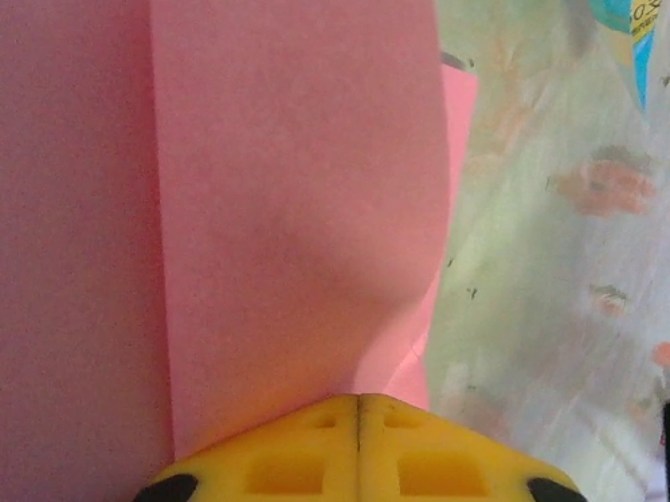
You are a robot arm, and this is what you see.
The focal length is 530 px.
Of the spot at <333, 85> and the spot at <367, 352>, which lies nearer to the camera?
Answer:
The spot at <333, 85>
Give the depth of the spot at <215, 255> relative to the camera. A rough figure will do.
Answer:
Around 7 cm
how far is it the spot at <367, 352> to the spot at <402, 240>
A rough figure will do.
Answer:
Around 2 cm
does the camera sit more than 24 cm from the spot at <563, 317>
Answer:
No
Distance, the spot at <333, 85> to the spot at <563, 317>? A rough figure will do.
Answer:
Around 15 cm
So how far away from us is the spot at <236, 282> in this picture? A rough figure will do.
Answer:
Around 7 cm
